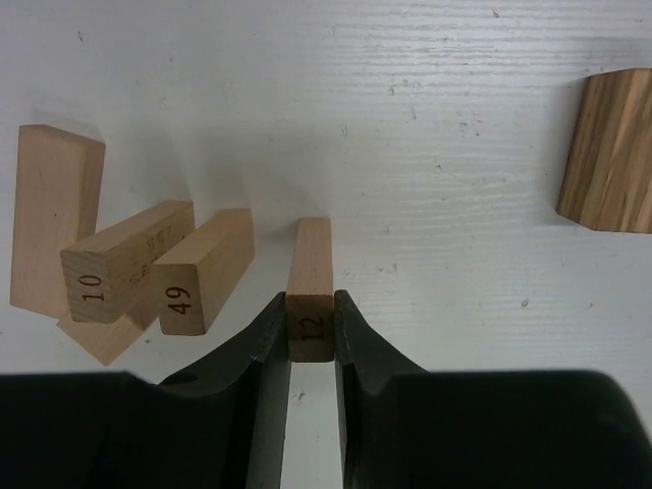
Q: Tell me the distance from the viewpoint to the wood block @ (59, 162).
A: 173 mm
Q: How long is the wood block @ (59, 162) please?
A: 89 mm
